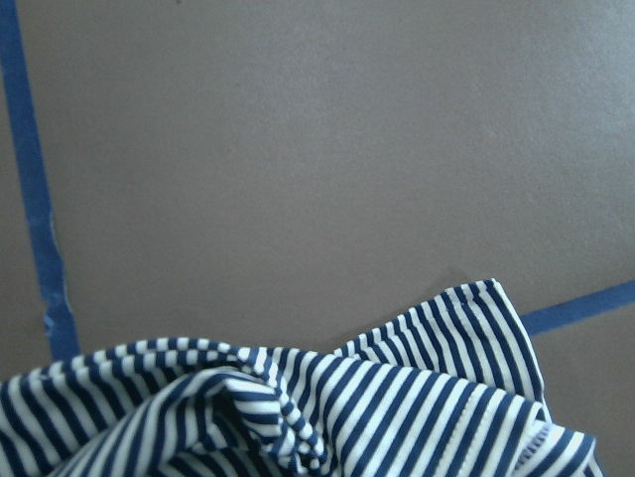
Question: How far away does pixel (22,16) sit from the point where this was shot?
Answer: It's roughly 0.202 m from the lens.

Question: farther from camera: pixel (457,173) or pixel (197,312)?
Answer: I think pixel (457,173).

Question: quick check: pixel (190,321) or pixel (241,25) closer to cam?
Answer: Pixel (190,321) sits closer.

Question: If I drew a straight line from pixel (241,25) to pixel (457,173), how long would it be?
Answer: They're about 0.125 m apart.

